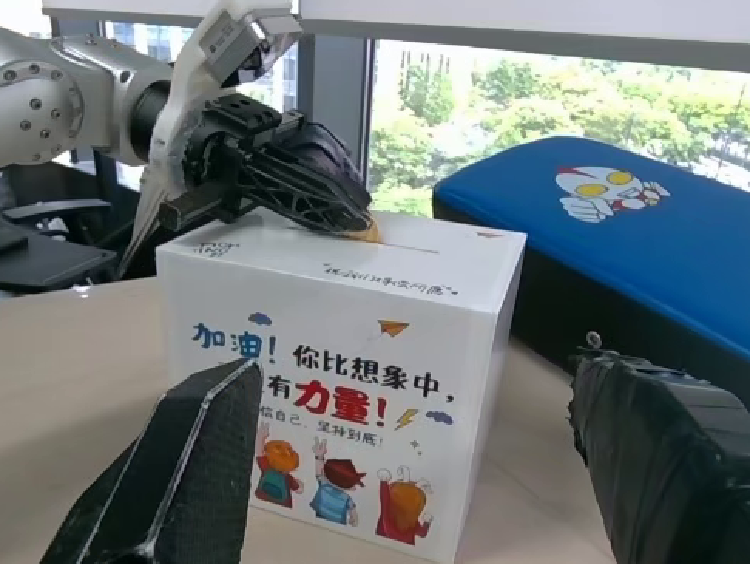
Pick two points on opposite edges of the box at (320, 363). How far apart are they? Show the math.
True size ≈ 14.9 cm
Edges: (294, 518), (342, 238)
Apparent size = √((342 - 294)² + (518 - 238)²) = 284 px
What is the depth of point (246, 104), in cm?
32.3
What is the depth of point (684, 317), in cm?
36.2
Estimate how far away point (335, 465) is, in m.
0.305
